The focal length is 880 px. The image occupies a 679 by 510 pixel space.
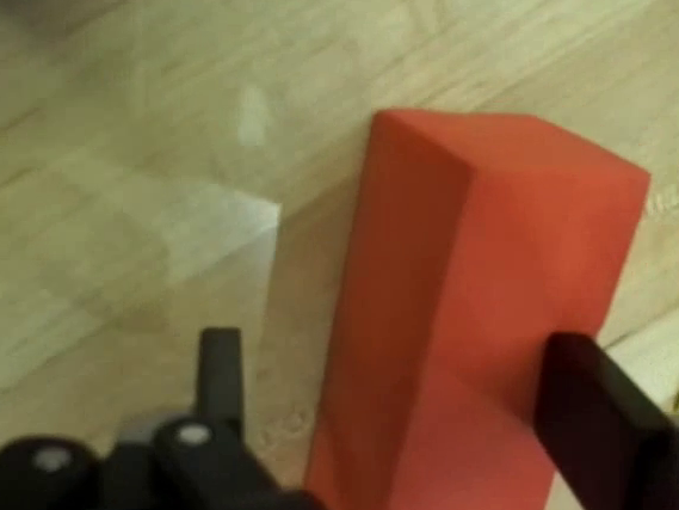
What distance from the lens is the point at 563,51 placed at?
0.603 ft

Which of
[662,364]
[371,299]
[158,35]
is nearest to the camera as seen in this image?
[158,35]

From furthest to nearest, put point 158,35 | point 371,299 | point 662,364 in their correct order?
point 662,364, point 371,299, point 158,35

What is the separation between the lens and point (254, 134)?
0.17 m

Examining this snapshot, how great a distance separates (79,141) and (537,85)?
0.304 ft

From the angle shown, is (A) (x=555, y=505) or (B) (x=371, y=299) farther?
(A) (x=555, y=505)

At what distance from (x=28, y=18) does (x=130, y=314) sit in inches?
2.36

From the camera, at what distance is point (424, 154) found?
0.516 ft

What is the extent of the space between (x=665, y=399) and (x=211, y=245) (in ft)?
0.45

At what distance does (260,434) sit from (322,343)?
2.6 centimetres

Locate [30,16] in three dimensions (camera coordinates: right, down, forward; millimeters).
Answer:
(-51, -40, 142)

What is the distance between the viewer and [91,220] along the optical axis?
16.0cm

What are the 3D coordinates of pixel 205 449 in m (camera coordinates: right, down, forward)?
(-0.018, 0.026, 0.116)

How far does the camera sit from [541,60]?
0.18 meters

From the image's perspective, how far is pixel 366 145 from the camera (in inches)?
6.91

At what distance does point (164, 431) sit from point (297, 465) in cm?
9.0

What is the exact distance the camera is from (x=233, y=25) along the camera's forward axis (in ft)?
0.51

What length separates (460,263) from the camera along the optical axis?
149 millimetres

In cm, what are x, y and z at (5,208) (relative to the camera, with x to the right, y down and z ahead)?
(-6.0, -0.9, 15.3)

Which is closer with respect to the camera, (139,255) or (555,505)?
(139,255)

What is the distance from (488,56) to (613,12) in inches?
1.10

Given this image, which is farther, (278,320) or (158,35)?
(278,320)

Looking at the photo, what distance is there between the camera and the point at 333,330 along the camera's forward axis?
0.19 meters
